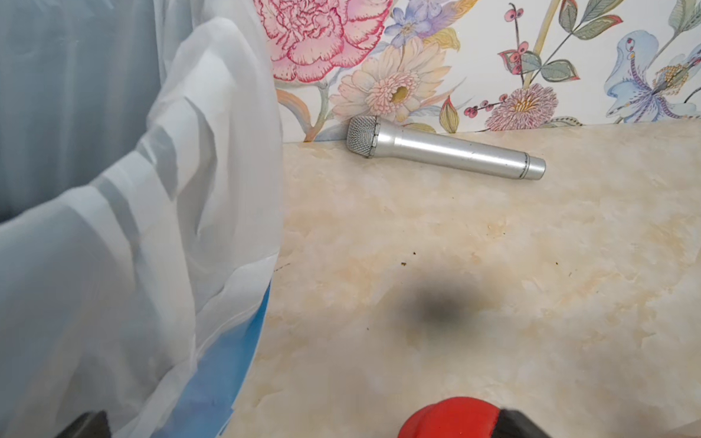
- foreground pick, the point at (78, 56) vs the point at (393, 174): the point at (78, 56)
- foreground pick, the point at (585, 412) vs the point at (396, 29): the point at (585, 412)
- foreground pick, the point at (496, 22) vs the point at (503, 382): the point at (503, 382)
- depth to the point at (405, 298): 39.1 cm
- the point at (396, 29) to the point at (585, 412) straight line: 37.1 cm
